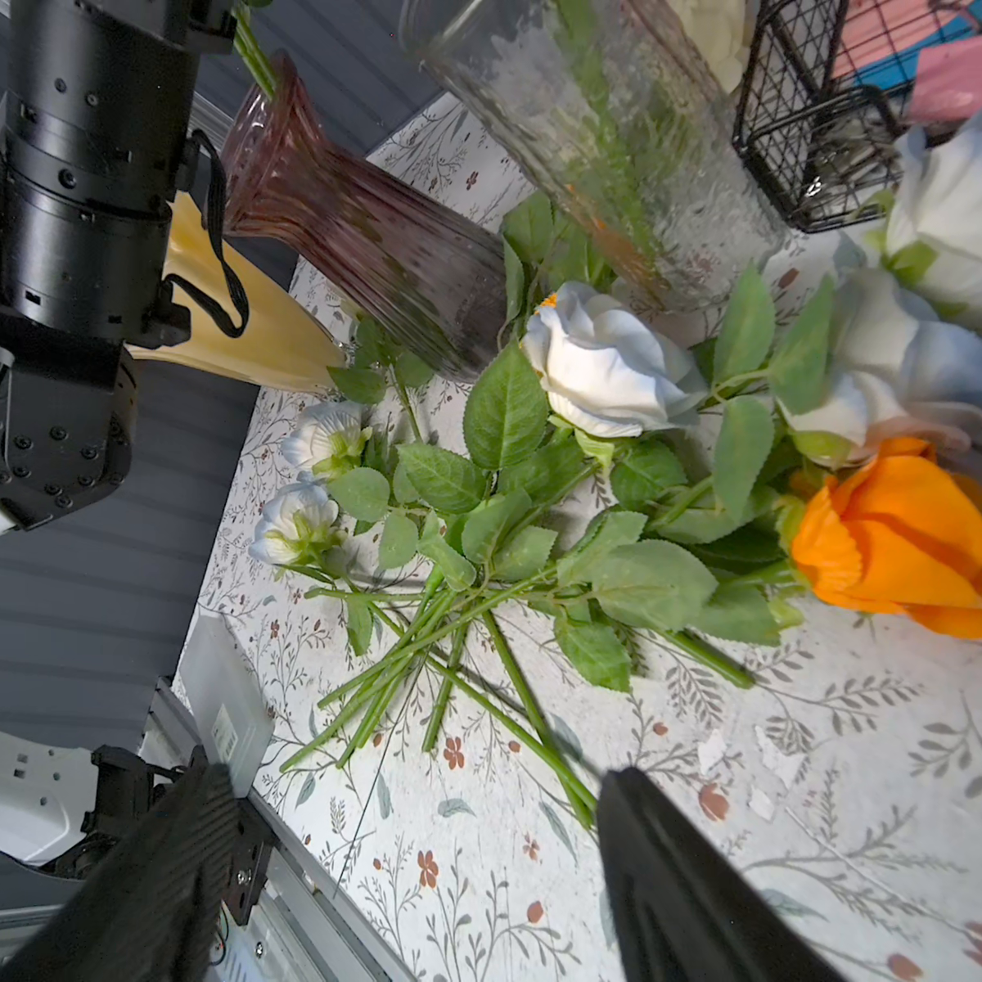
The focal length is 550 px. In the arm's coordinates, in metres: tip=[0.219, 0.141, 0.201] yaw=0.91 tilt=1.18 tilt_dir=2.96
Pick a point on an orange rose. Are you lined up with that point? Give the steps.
Orange rose: pixel (898, 547)
Spot straight below the gripper: (807, 802)
Gap right in the image ≈ 0.061 m
Gap up in the image ≈ 0.064 m
Image right, in the arm's axes = (cos(yaw), sin(yaw)) = (cos(0.91), sin(0.91)) = (0.614, 0.790)
Image up, in the arm's axes = (-sin(yaw), cos(yaw)) = (-0.790, 0.614)
Move = gap right × image right + gap up × image up = 0.061 × (0.614, 0.790) + 0.064 × (-0.790, 0.614) = (-0.013, 0.087) m
Goal = tip + move = (0.219, 0.141) + (-0.013, 0.087) = (0.206, 0.228) m
Distance to move = √((-0.013)² + 0.087²) = 0.088 m
Lined up (within 0.02 m)? 0.088 ≥ 0.02, so no
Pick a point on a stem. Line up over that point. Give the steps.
Stem: pixel (702, 649)
Spot straight below the gripper: (807, 802)
Gap right in the image ≈ -0.022 m
Gap up in the image ≈ 0.056 m
Image right, in the arm's axes = (cos(yaw), sin(yaw)) = (cos(0.91), sin(0.91)) = (0.614, 0.790)
Image up, in the arm's axes = (-sin(yaw), cos(yaw)) = (-0.790, 0.614)
Move = gap right × image right + gap up × image up = -0.022 × (0.614, 0.790) + 0.056 × (-0.790, 0.614) = (-0.058, 0.017) m
Goal = tip + move = (0.219, 0.141) + (-0.058, 0.017) = (0.161, 0.158) m
Distance to move = √((-0.058)² + 0.017²) = 0.060 m
Lined up before moving (within 0.02 m)? 0.060 ≥ 0.02, so no
